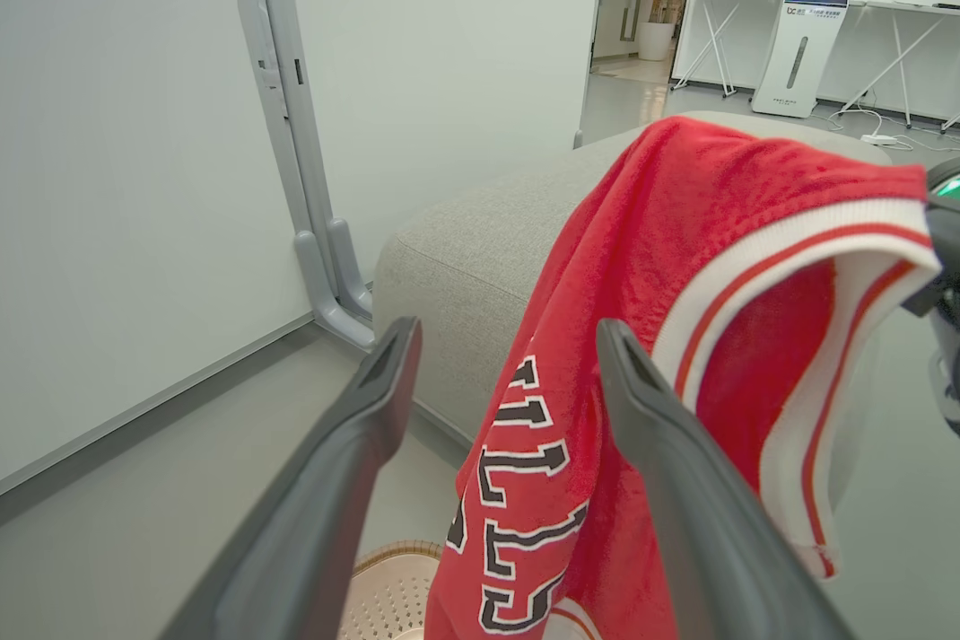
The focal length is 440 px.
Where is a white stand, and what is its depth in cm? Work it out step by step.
Location: (807, 23)
Opposite edges: (770, 47), (825, 63)
Size in pixels = sqrt((825 - 770)^2 + (63 - 47)^2) = 57 px
Real size: about 35.4 cm
Distance from the camera = focal length * real size / size in pixels = 440 * 35.4 / 57 = 273.3 cm
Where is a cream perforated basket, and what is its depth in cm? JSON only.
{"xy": [381, 622], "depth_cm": 43.9}
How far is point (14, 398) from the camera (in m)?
0.505
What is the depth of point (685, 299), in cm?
13.1
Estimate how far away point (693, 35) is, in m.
3.454
